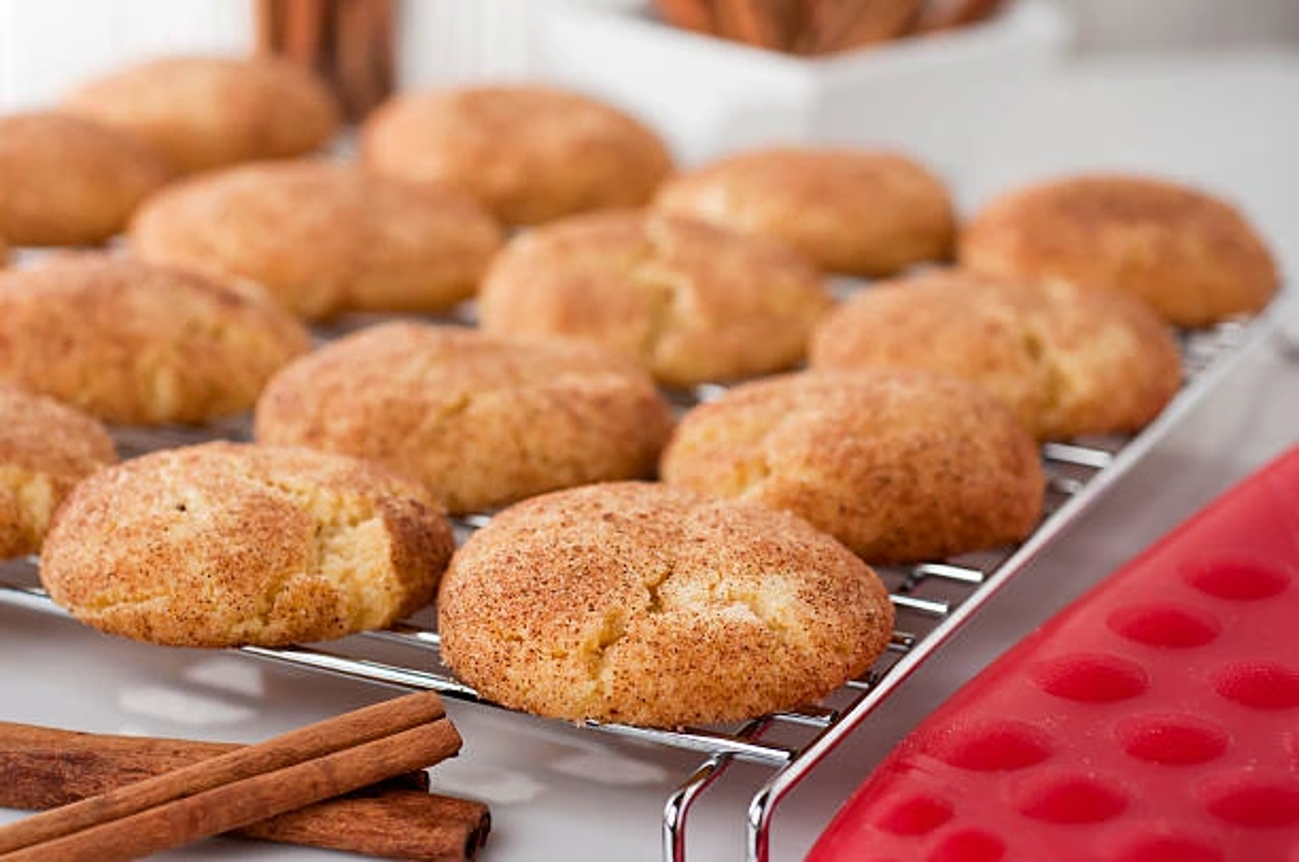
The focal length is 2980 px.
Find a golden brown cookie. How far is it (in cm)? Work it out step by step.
Position in the image: (654, 610)
Edges: (438, 601), (892, 614)
Span in pixels = sqrt((892 - 438)**2 + (614 - 601)**2) = 454 px
True span ~ 6.9 cm
Distance = focal length * true span / span in pixels = 2980 * 6.9 / 454 = 45.3 cm
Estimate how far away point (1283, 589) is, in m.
0.467
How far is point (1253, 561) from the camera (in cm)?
47.4
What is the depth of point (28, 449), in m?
0.507
